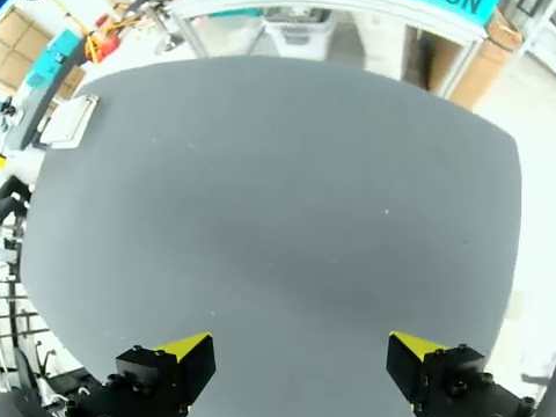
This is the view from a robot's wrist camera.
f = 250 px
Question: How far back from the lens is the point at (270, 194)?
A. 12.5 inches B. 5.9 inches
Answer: A

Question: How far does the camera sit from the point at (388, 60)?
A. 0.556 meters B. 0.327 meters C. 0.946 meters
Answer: C

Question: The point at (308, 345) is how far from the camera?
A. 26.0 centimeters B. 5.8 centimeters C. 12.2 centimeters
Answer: A

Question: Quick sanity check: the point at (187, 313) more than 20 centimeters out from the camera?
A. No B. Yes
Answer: B

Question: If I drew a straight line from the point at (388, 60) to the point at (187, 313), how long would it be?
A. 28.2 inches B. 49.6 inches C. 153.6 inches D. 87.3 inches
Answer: B

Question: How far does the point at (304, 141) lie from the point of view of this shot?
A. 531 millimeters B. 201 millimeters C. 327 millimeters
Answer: C

